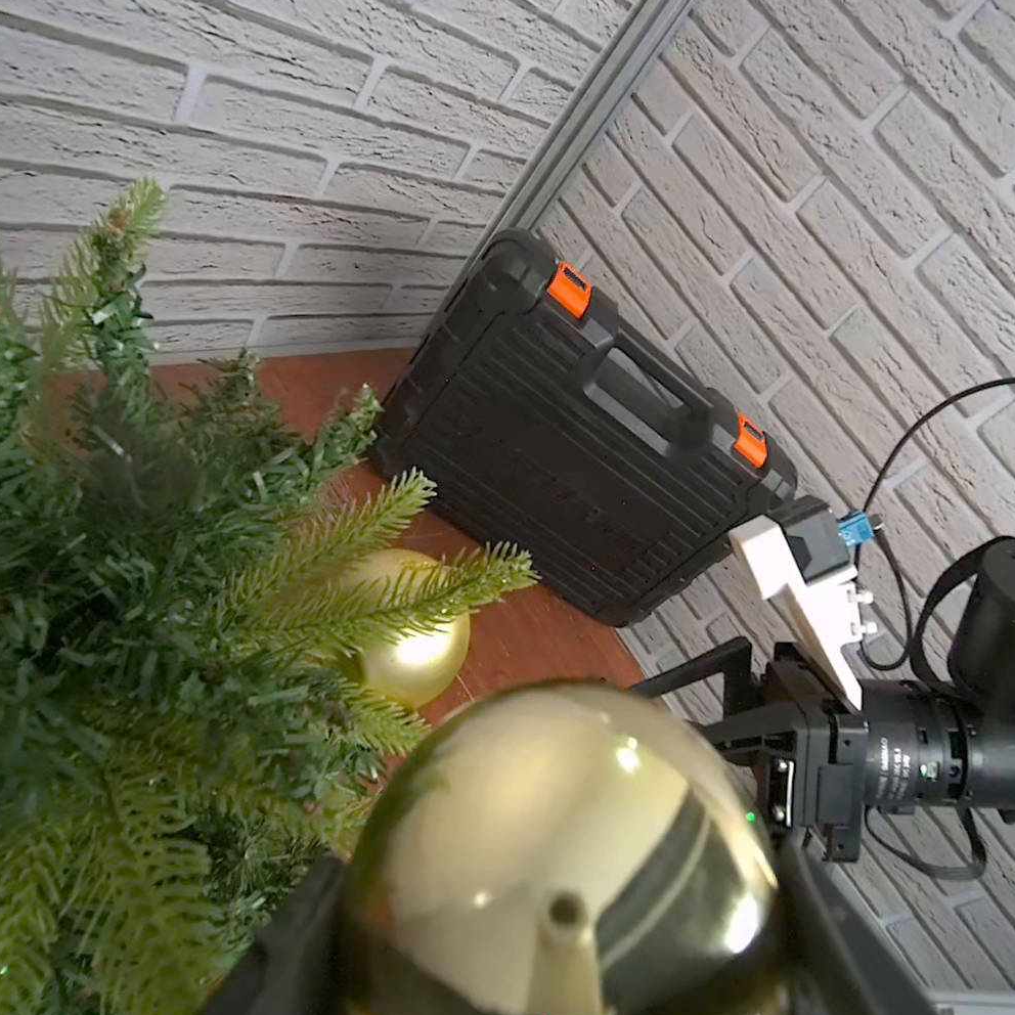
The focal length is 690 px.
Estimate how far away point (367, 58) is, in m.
0.556
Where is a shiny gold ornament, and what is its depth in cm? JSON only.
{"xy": [559, 891], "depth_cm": 7.1}
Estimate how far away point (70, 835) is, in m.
0.149
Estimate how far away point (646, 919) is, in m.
0.071
